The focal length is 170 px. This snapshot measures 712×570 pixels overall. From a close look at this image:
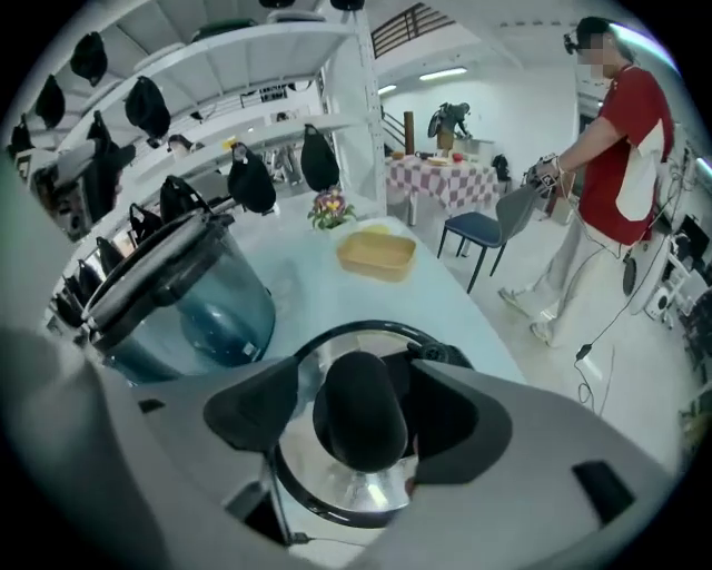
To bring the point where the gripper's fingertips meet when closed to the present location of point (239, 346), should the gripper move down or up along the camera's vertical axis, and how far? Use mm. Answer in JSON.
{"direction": "down", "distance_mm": 31}

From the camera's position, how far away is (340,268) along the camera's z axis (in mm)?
386

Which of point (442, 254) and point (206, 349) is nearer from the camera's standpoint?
point (206, 349)

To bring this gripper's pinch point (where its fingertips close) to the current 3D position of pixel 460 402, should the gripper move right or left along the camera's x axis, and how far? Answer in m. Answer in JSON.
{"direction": "right", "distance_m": 0.046}

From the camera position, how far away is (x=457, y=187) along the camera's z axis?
759 millimetres

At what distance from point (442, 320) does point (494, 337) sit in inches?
3.75

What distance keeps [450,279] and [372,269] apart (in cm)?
16.4

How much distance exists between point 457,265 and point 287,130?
4.731ft

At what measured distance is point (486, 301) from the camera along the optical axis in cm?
99.3

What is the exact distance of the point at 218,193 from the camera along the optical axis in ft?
3.21

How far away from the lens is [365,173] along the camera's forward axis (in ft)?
3.68

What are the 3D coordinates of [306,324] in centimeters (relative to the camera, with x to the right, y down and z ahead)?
(-8.4, 7.7, 28.1)

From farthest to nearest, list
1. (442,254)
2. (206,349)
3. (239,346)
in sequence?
(442,254) > (239,346) > (206,349)

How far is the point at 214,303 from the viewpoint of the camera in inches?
5.97

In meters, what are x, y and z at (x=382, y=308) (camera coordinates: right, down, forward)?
(0.048, 0.050, 0.290)

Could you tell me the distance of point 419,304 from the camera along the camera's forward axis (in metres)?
0.29

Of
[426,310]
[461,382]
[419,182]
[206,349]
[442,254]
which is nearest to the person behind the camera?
[461,382]

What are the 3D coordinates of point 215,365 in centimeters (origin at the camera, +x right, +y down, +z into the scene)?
(-16.6, 10.2, 15.3)

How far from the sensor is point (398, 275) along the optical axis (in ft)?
1.04

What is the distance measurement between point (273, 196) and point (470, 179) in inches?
40.84

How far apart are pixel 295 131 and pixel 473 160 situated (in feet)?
13.14

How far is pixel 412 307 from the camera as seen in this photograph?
0.28m

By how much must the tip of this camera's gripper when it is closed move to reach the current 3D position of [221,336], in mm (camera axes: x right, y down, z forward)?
(-146, 12, 52)

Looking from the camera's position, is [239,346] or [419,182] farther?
[419,182]

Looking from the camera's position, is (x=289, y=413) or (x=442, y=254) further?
(x=442, y=254)

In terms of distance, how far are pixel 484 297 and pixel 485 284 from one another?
15.2 cm

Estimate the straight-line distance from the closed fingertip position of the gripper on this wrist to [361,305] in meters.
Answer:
0.20
